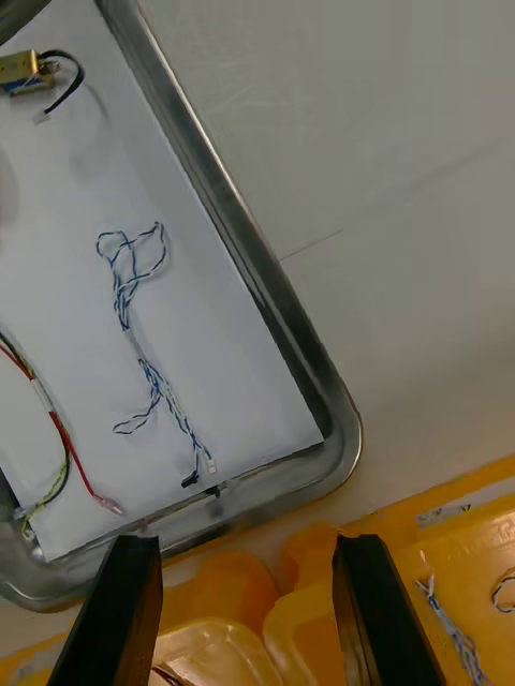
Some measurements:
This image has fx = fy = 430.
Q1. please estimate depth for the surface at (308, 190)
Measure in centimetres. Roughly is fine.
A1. It's 24 centimetres away.

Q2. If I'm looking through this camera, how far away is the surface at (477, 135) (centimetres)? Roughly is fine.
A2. The camera is 22 centimetres from the surface at (477, 135).

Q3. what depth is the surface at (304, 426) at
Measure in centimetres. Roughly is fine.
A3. 25 centimetres from the camera.

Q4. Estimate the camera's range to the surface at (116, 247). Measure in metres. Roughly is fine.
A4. Depth: 0.25 metres.

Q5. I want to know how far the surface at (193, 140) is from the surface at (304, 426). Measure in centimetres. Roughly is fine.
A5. My estimate is 17 centimetres.

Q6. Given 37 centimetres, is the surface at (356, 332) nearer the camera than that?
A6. Yes

